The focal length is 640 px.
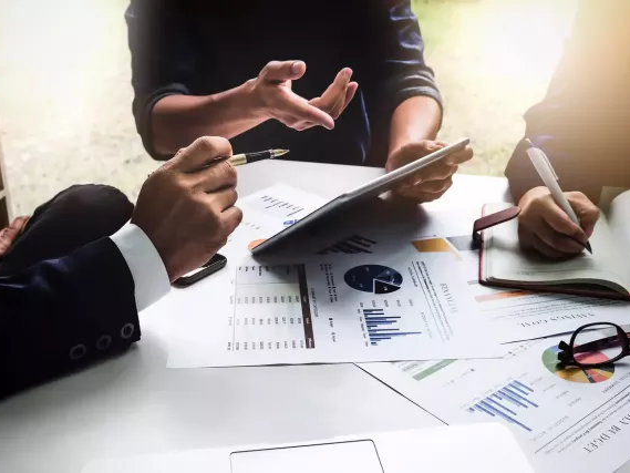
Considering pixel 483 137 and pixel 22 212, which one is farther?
pixel 483 137

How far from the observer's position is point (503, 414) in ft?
1.93

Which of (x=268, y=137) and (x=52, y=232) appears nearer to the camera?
(x=52, y=232)

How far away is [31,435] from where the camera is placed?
552 mm

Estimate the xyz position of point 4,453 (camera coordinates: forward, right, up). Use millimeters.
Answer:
(534, -259, -181)

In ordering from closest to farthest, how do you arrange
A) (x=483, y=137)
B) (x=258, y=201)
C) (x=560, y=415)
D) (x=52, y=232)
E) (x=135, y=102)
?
(x=560, y=415), (x=52, y=232), (x=258, y=201), (x=135, y=102), (x=483, y=137)

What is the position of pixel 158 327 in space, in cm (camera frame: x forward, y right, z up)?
(70, -17, -10)

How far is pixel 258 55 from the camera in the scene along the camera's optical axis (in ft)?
4.58

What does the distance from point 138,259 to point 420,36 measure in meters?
0.93

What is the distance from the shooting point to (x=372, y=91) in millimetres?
1423

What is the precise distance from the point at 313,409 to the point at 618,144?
0.83 meters

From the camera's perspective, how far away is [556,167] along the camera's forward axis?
105 cm

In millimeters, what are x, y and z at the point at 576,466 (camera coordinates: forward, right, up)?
(530, 214, -189)

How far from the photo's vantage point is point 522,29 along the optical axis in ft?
8.84

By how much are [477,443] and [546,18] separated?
2.46 m

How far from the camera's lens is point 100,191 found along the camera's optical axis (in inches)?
34.0

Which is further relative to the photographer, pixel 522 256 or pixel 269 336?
pixel 522 256

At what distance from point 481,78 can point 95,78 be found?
5.34 feet

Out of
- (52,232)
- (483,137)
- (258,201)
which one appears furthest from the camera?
(483,137)

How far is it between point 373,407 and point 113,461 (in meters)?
0.23

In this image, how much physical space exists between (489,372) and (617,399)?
0.12 m

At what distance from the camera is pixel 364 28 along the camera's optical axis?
54.7 inches

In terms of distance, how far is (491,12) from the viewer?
268 cm
